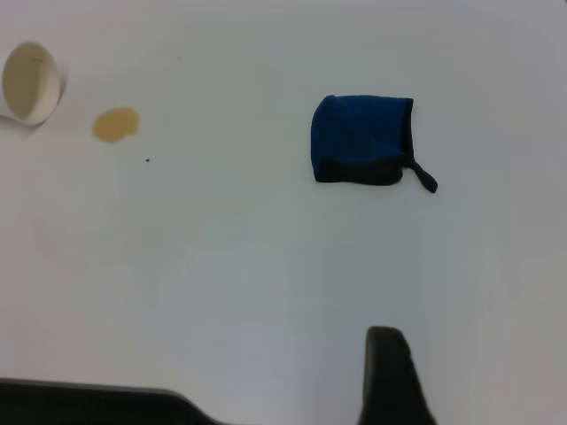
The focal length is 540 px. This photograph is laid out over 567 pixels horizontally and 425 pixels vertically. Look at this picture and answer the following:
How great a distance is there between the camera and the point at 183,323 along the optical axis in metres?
0.501

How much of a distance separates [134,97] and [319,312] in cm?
34.5

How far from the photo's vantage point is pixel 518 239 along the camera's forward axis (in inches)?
21.63

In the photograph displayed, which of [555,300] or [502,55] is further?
[502,55]

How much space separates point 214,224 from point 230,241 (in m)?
0.026

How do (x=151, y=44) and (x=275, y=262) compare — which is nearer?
(x=275, y=262)

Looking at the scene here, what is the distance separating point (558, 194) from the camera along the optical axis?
579mm

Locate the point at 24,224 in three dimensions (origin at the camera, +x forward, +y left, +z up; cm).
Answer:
(55.5, 26.0, -0.8)

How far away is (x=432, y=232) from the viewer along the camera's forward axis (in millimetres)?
553

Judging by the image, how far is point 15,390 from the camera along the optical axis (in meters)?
0.468

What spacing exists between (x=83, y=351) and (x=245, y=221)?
19.6 centimetres

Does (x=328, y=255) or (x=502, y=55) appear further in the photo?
(x=502, y=55)

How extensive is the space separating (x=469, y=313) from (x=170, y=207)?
314 mm

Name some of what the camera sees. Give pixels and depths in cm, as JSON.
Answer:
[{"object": "rag", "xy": [362, 138], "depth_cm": 60.9}, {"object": "cup", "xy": [31, 81], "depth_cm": 61.3}, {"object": "dark bar", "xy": [89, 403], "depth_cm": 46.2}, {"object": "stain", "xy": [116, 124], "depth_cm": 62.6}]

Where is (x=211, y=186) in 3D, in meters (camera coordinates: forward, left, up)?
(0.582, 0.073, 0.033)

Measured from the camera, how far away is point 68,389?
18.46 inches

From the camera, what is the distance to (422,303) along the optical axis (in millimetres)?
513

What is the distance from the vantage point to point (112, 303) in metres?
0.511
